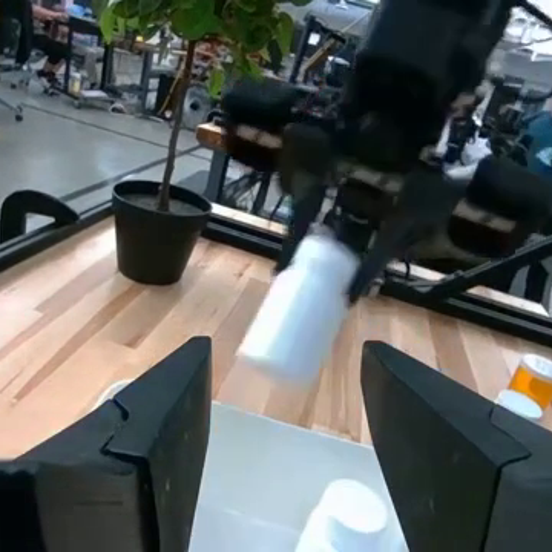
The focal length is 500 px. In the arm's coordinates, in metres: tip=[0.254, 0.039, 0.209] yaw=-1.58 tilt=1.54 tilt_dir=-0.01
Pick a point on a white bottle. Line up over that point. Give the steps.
White bottle: pixel (295, 328)
Going straight down, the gripper lands: below the picture
Gap right in the picture: about 0.025 m
Gap up in the picture: about 0.127 m
Picture right, in the arm's axes = (cos(yaw), sin(yaw)) = (cos(-1.58), sin(-1.58)) = (-0.009, -1.000)
Picture up, in the arm's axes = (-sin(yaw), cos(yaw)) = (1.000, -0.009)
Move = gap right * picture right + gap up * picture up = 0.025 * (-0.009, -1.000) + 0.127 * (1.000, -0.009) = (0.127, -0.026) m
Goal = tip + move = (0.254, 0.039) + (0.127, -0.026) = (0.381, 0.013) m
Distance to move = sqrt(0.127^2 + (-0.026)^2) = 0.130 m
Lined up to begin with (within 0.02 m)? 0.130 >= 0.02, so no
